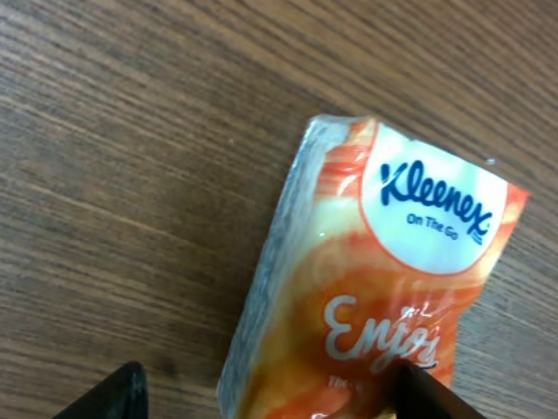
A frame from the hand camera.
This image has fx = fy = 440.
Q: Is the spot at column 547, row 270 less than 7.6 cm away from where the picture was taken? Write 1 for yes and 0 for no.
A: 0
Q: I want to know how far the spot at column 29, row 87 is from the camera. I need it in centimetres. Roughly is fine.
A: 9 cm
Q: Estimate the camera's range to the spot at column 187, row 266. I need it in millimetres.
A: 105 mm
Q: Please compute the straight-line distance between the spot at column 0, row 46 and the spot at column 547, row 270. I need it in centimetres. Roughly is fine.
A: 16 cm
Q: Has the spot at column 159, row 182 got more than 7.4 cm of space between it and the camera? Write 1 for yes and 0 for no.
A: 1
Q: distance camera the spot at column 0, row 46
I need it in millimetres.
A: 87 mm
